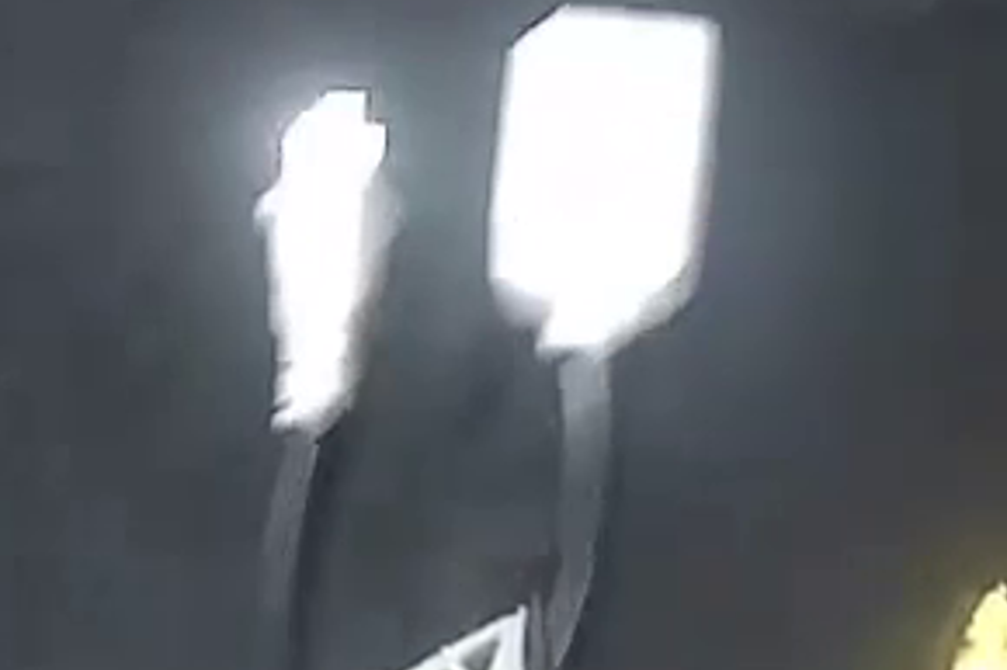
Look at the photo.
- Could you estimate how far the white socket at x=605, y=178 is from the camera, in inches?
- 11.4 in
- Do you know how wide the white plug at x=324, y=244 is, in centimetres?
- 2.1 cm
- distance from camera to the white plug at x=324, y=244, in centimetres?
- 28.3 cm
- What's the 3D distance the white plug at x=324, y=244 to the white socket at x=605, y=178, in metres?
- 0.052 m
